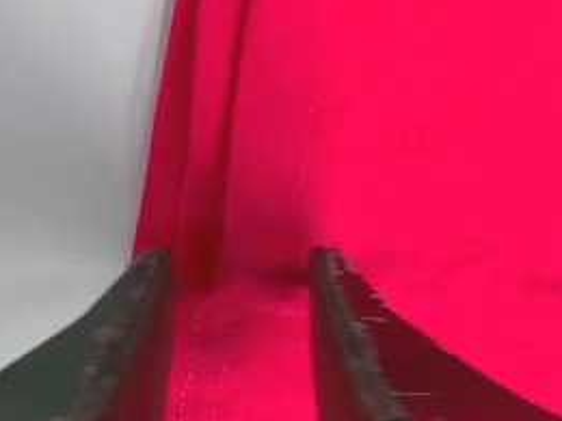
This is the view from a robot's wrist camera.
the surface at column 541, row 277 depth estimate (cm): 18.5
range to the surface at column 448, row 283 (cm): 17.7
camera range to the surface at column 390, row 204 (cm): 16.8
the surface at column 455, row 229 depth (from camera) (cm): 17.5
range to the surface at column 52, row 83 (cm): 14.4
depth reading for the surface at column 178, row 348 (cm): 15.9
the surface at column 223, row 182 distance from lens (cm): 15.5
